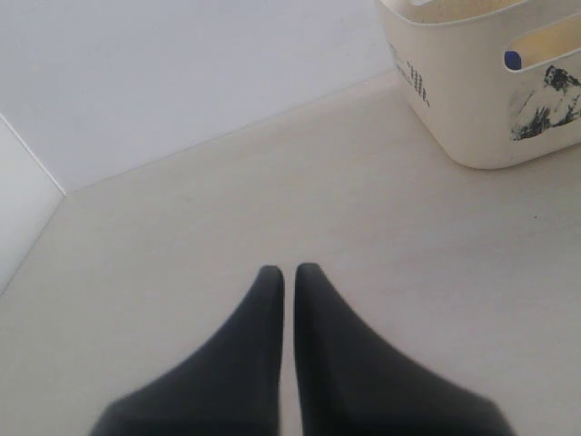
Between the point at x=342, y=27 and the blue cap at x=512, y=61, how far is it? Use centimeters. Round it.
31 cm
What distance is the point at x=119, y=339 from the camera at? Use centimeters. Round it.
42 cm
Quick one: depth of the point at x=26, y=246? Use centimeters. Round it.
66 cm
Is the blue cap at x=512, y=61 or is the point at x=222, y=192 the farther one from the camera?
The point at x=222, y=192
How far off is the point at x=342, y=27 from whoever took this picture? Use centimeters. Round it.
62 cm
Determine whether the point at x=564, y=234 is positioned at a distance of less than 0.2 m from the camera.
No
